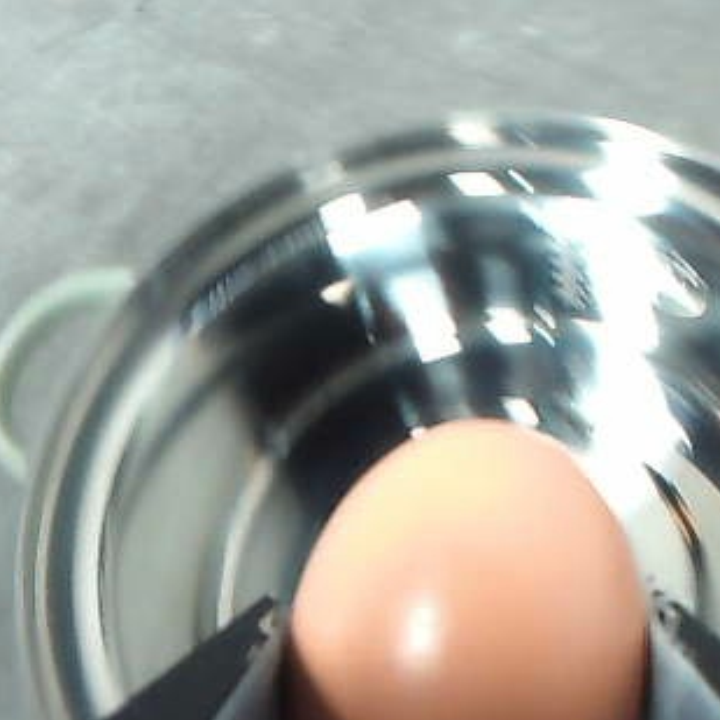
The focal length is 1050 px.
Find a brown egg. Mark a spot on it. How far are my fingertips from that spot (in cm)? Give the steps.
Where the fingertips would meet: pixel (476, 620), depth ≈ 13.4 cm
Brown egg: pixel (467, 679), depth ≈ 10.4 cm
Forward = object depth - fingertip depth = 10.4 - 13.4 = -3.0 cm
Right of the fingertips ≈ -0.1 cm
Down from the fingertips ≈ 0.0 cm
Distance = √(forward² + right² + down²) = √((-3.0)² + (-0.1)² + 0.0²) = 3.0 cm
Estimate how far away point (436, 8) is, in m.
0.525
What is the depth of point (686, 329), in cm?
30.9
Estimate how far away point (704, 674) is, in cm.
10.8
